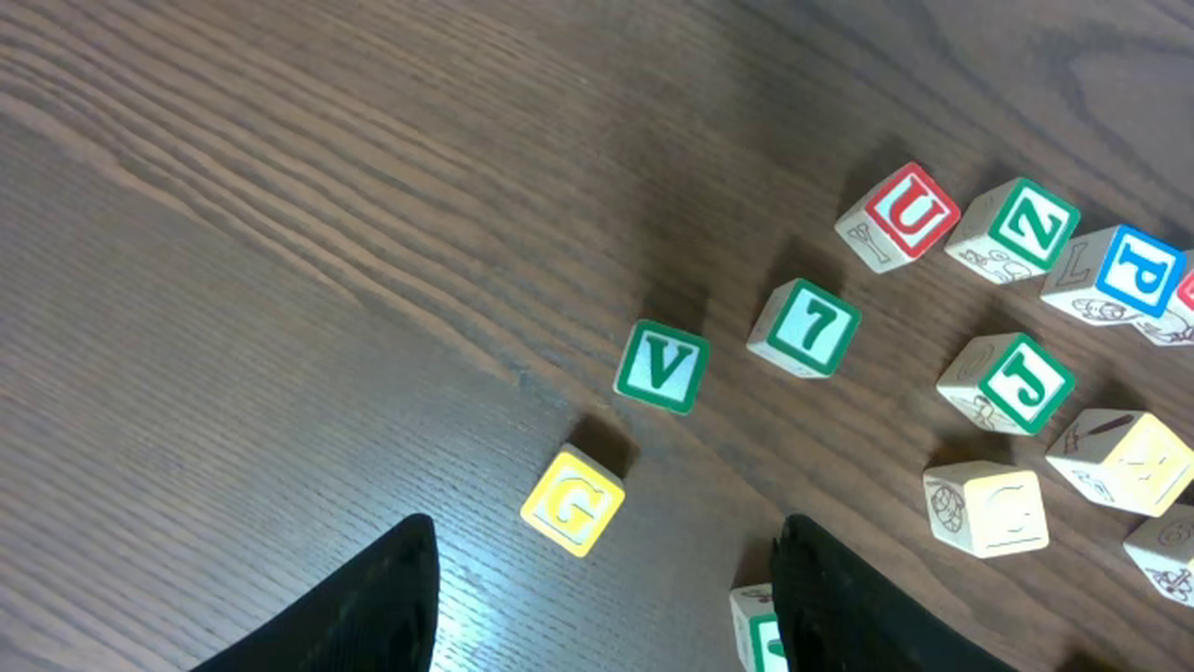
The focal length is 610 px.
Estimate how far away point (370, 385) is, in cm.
26.0
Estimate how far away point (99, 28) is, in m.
0.269
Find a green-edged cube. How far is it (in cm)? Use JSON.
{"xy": [665, 355], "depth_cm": 23.3}
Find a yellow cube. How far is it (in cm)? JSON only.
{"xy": [579, 495], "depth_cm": 22.9}
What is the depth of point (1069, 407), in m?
0.265
